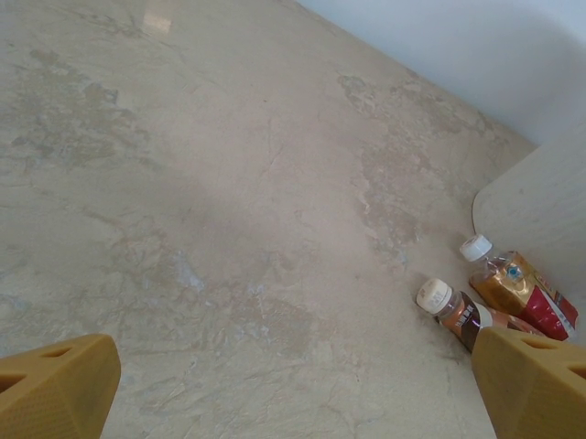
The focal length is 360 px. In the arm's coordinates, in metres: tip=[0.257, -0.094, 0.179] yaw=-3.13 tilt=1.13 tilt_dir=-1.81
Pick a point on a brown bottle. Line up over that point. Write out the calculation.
Brown bottle: at (456, 311)
Going straight down, the gripper lands at: (161, 410)
Offset right in the picture ≈ 0.240 m
Offset up in the picture ≈ 0.093 m
Picture right, in the arm's axes = (cos(yaw), sin(yaw)) = (cos(-3.13), sin(-3.13)) = (-1.000, -0.012)
Picture up, in the arm's axes = (-sin(yaw), cos(yaw)) = (0.012, -1.000)
Move = offset right · picture right + offset up · picture up = 0.240 · (-1.000, -0.012) + 0.093 · (0.012, -1.000) = (-0.239, -0.096) m
New position = tip + move = (0.257, -0.094) + (-0.239, -0.096) = (0.018, -0.190) m
Distance to move = √((-0.239)² + (-0.096)²) = 0.258 m
Lined up to begin with (within 0.02 m)? 0.258 ≥ 0.02, so no
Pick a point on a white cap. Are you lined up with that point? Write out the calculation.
White cap: at (477, 246)
Going straight down, the gripper lands at: (161, 410)
Offset right in the picture ≈ 0.291 m
Offset up in the picture ≈ 0.173 m
Picture right, in the arm's axes = (cos(yaw), sin(yaw)) = (cos(-3.13), sin(-3.13)) = (-1.000, -0.012)
Picture up, in the arm's axes = (-sin(yaw), cos(yaw)) = (0.012, -1.000)
Move = offset right · picture right + offset up · picture up = 0.291 · (-1.000, -0.012) + 0.173 · (0.012, -1.000) = (-0.289, -0.176) m
New position = tip + move = (0.257, -0.094) + (-0.289, -0.176) = (-0.032, -0.270) m
Distance to move = √((-0.289)² + (-0.176)²) = 0.338 m
Lined up (within 0.02 m)? 0.338 ≥ 0.02, so no
